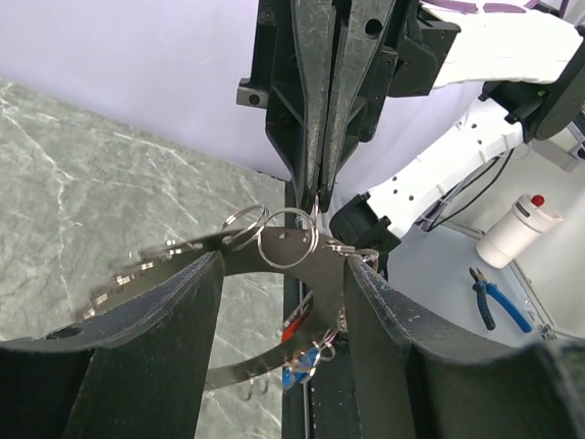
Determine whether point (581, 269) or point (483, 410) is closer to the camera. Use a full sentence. In this photo, of point (581, 269) and point (483, 410), the one closer to the camera is point (483, 410).
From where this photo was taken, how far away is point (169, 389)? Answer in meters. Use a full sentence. The camera depth at point (169, 389) is 0.093m.
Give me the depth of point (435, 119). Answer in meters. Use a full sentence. Relative to the camera, point (435, 119) sits at a depth of 0.766m.
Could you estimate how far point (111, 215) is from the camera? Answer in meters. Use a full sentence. From the lens, point (111, 215) is about 0.532m away.
